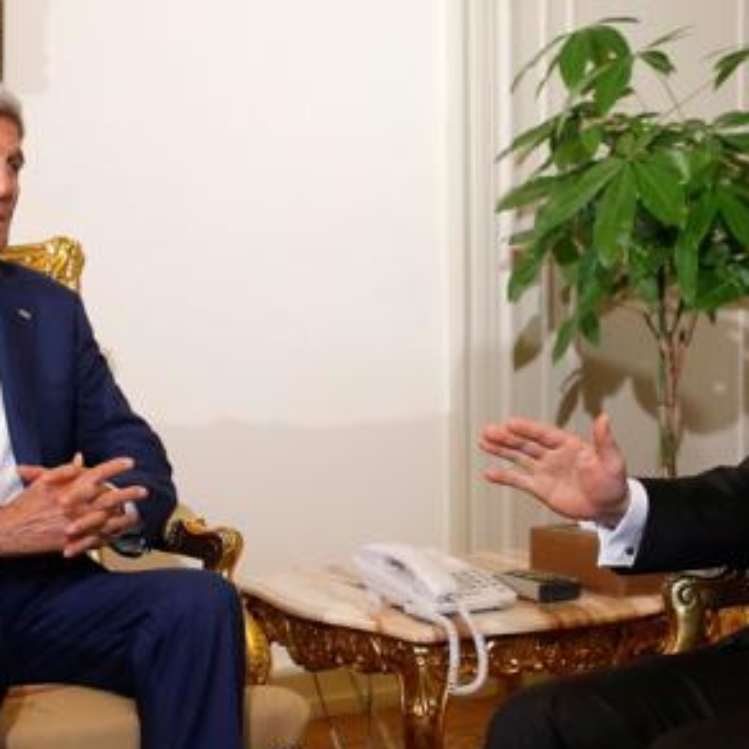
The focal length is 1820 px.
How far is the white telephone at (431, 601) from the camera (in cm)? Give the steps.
Opposite edges: (366, 544), (479, 691)
True size across the line of sight: about 30.1 cm
Apparent size = sqrt((479 - 366)^2 + (691 - 544)^2) = 185 px
Distance = focal length * true size / apparent size = 1820 * 30.1 / 185 = 296.1 cm
